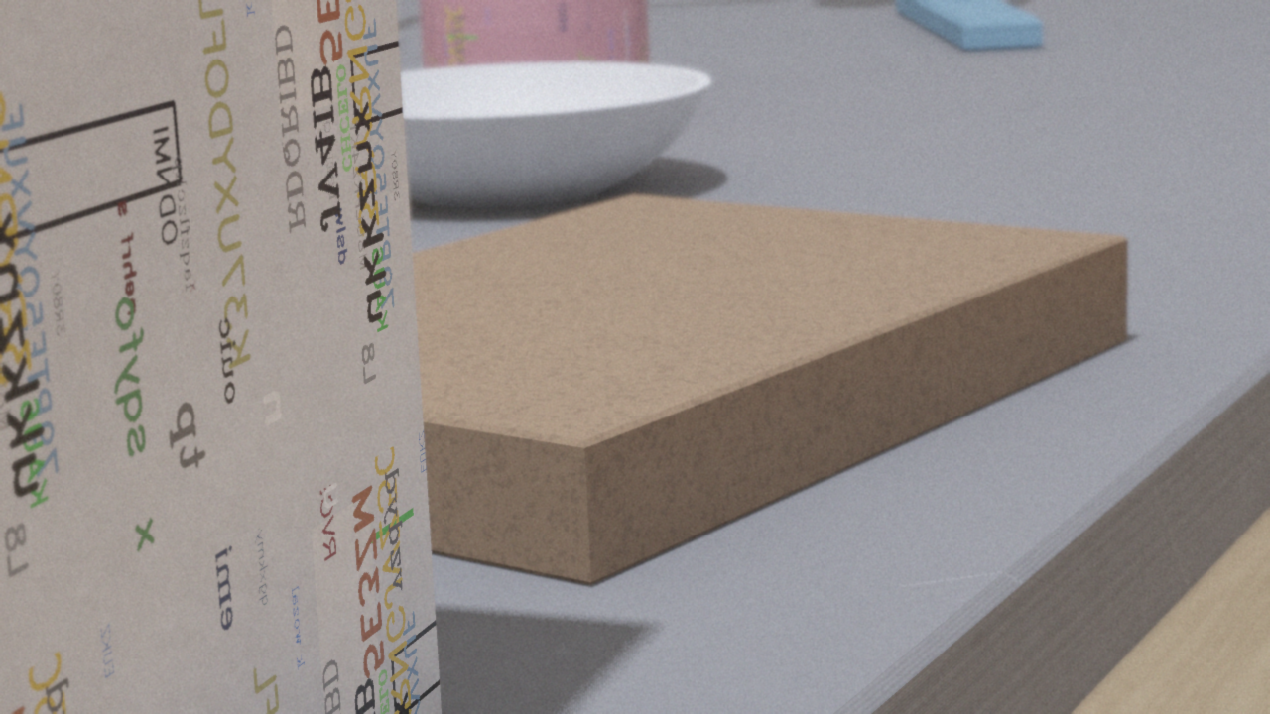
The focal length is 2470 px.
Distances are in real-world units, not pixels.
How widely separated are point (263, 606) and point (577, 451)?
9.5 cm

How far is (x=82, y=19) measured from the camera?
0.677ft

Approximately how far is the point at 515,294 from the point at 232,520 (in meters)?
0.194

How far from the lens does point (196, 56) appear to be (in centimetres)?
22.4

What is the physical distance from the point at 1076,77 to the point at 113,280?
2.175 feet

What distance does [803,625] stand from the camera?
0.315 meters

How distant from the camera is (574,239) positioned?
1.552 ft

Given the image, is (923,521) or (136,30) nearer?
(136,30)

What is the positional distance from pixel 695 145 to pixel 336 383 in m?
0.479

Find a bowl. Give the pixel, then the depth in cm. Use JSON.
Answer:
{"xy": [539, 141], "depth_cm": 60.3}

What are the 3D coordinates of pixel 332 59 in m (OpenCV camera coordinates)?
(-0.030, -0.030, 0.249)

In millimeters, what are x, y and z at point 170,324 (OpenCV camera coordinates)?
(-42, -3, 222)

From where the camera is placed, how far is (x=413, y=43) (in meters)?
1.044

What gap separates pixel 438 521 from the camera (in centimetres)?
34.8

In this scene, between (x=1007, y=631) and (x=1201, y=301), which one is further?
(x=1201, y=301)

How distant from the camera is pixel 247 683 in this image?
238 mm

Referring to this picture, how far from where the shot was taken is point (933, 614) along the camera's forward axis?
1.042ft
